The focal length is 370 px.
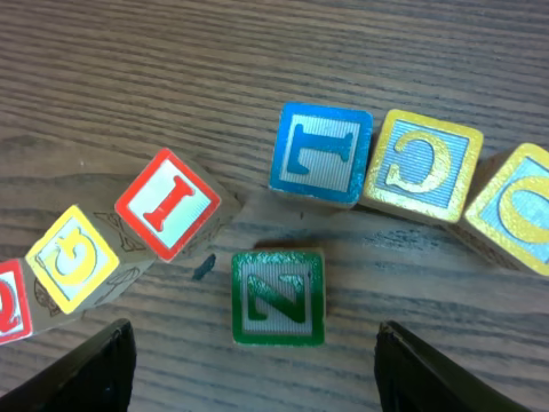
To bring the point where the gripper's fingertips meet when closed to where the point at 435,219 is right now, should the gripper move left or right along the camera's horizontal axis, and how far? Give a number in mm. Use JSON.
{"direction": "right", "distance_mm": 55}

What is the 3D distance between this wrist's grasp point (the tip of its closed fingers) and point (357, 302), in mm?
62

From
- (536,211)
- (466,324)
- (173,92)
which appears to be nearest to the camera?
(536,211)

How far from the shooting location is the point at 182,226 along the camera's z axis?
125mm

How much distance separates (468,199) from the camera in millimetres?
116

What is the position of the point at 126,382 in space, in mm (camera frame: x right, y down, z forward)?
(-36, 43, 88)

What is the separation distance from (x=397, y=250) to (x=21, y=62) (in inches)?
7.69

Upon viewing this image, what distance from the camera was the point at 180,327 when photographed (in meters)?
0.154

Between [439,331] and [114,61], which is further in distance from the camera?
[114,61]

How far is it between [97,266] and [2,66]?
12.6cm

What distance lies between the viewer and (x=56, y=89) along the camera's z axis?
17.0cm

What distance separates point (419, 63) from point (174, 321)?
0.470ft

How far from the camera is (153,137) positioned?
161 millimetres

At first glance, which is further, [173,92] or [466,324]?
[173,92]

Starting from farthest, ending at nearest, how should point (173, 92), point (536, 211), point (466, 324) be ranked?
point (173, 92) → point (466, 324) → point (536, 211)

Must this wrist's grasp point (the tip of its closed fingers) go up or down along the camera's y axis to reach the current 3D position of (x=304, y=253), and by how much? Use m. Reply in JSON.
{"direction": "up", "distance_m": 0.019}

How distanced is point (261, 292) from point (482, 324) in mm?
83

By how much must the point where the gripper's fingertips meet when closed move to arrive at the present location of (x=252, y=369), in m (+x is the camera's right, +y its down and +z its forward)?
(-0.003, 0.031, 0.054)

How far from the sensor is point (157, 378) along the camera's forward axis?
0.505 feet

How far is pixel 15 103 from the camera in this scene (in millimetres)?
173

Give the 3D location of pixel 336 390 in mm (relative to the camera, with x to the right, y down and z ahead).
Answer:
(24, 71, 143)

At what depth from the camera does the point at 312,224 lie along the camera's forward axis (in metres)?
0.148

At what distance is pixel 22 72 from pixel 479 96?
8.07 inches

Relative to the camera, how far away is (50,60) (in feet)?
0.565

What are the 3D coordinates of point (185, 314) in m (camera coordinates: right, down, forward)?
(-0.037, 0.045, 0.154)

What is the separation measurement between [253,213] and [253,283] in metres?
0.039
